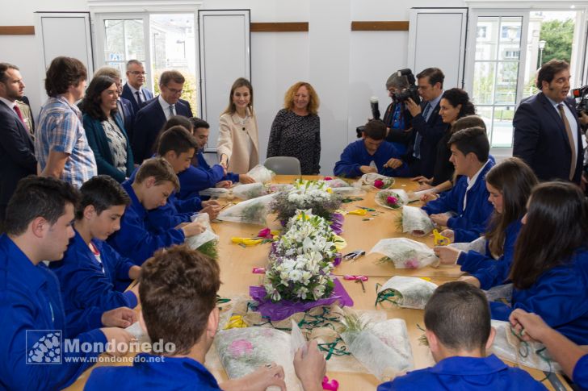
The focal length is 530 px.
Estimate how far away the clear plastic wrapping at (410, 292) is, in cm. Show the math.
Edge pixels: (378, 288), (432, 294)
Real span ≈ 22.4 cm
Span in the image = sqrt((432 - 378)^2 + (294 - 288)^2) = 54 px
Distance from the camera = focal length * real span / span in the image = 530 * 22.4 / 54 = 219.9 cm
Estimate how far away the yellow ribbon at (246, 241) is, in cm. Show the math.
Edge pixels: (230, 240), (262, 242)
Real span ≈ 18.3 cm
Span in the image = sqrt((262 - 230)^2 + (242 - 240)^2) = 32 px
Distance from the camera = focal length * real span / span in the image = 530 * 18.3 / 32 = 303.1 cm
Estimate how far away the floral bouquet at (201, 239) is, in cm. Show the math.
Edge pixels: (205, 212), (205, 254)
Real span ≈ 22.3 cm
Span in the image = 254 - 212 = 42 px
Distance from the camera = focal length * real span / span in the image = 530 * 22.3 / 42 = 281.4 cm
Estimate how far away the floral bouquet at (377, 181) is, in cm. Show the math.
Edge pixels: (360, 177), (393, 184)
Real span ≈ 27.4 cm
Span in the image = sqrt((393 - 360)^2 + (184 - 177)^2) = 34 px
Distance from the camera = focal length * real span / span in the image = 530 * 27.4 / 34 = 427.1 cm
